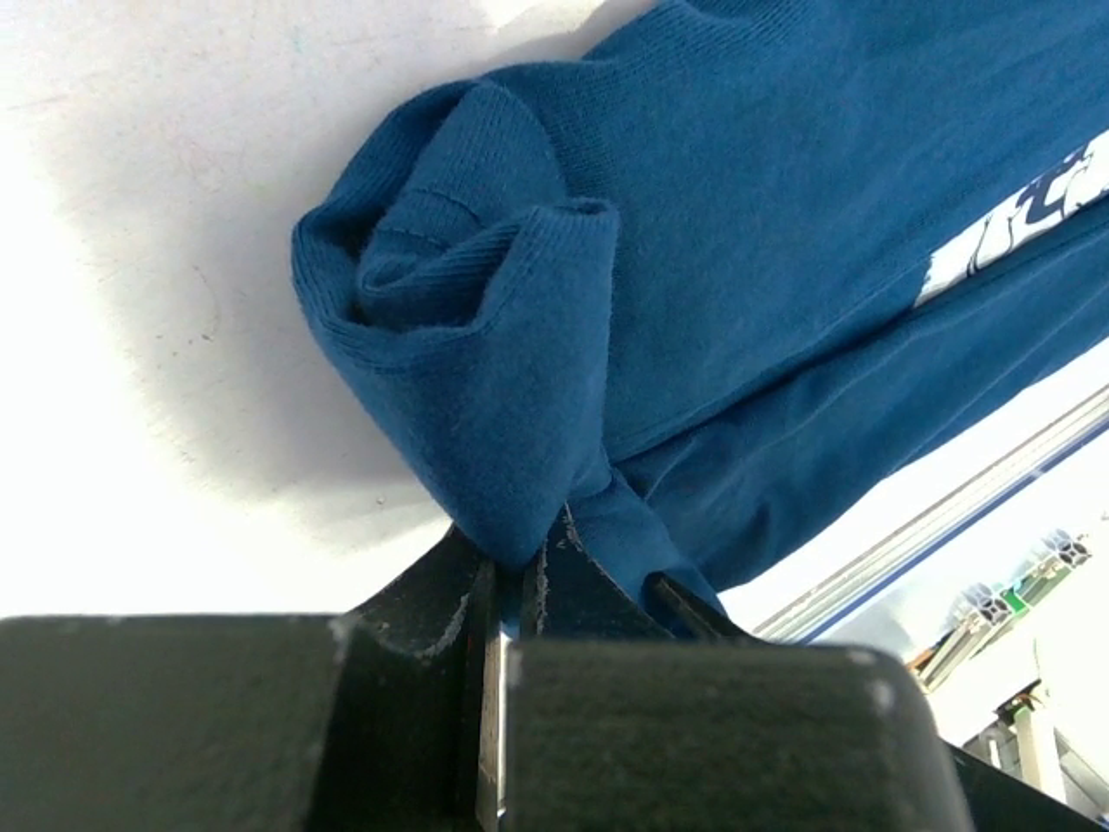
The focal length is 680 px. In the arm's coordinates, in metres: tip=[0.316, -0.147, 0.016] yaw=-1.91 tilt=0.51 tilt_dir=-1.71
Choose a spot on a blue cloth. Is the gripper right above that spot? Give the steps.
Blue cloth: pixel (737, 385)
Spot straight below the gripper: (509, 476)
Gap right in the picture ≈ 0.058 m
Gap up in the picture ≈ 0.009 m
Picture right, in the arm's axes = (cos(yaw), sin(yaw)) = (cos(-1.91), sin(-1.91)) = (-0.333, -0.943)
Picture up, in the arm's axes = (-sin(yaw), cos(yaw)) = (0.943, -0.333)
Move = gap right · picture right + gap up · picture up = 0.058 · (-0.333, -0.943) + 0.009 · (0.943, -0.333) = (-0.011, -0.058) m
New position = tip + move = (0.316, -0.147) + (-0.011, -0.058) = (0.305, -0.205) m
Length of the move = √((-0.011)² + (-0.058)²) = 0.059 m
Lined up (within 0.02 m)? 0.059 ≥ 0.02, so no
